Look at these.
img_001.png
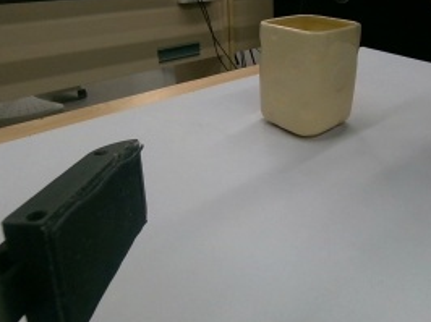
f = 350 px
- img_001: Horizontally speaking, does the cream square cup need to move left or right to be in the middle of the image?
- left
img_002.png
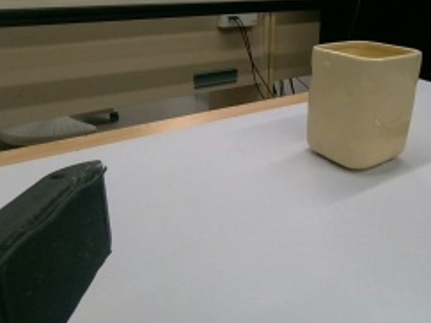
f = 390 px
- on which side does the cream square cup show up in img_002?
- right
